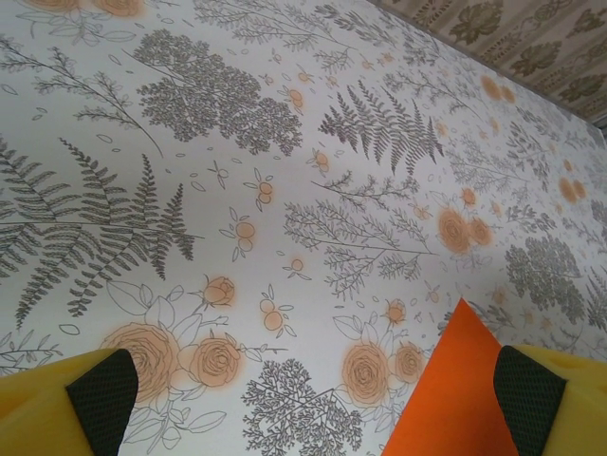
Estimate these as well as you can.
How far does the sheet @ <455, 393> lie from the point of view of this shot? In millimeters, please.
290 millimeters
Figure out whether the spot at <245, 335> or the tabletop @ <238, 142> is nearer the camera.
the spot at <245, 335>
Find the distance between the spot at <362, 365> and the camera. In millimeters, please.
256 millimeters
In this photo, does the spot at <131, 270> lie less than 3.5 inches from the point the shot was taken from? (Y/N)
N
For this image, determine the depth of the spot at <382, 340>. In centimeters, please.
27.1 centimeters
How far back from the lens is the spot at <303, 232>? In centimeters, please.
26.8 centimeters
